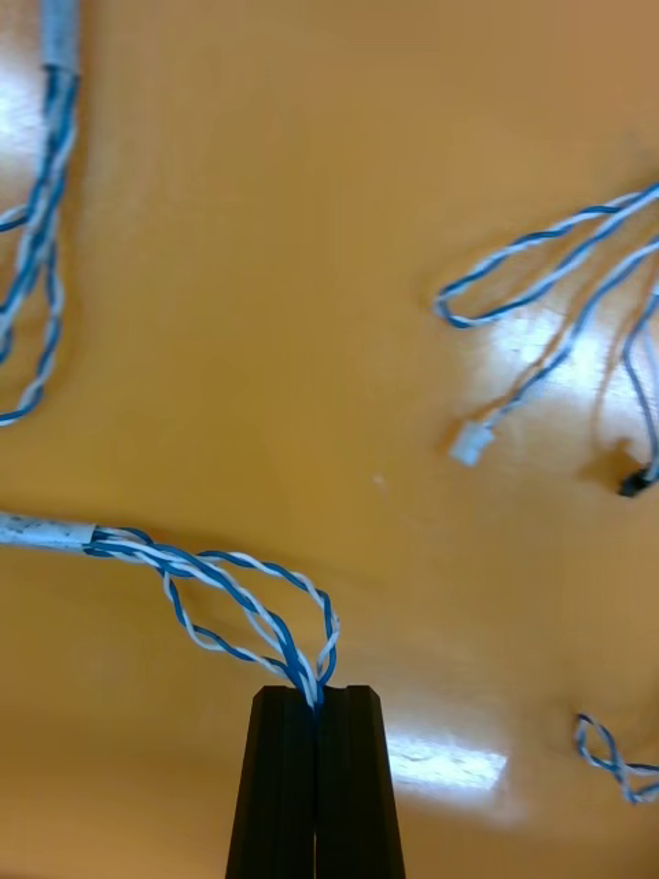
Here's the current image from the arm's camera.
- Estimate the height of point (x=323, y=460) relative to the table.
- 0 mm
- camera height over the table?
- 107 mm
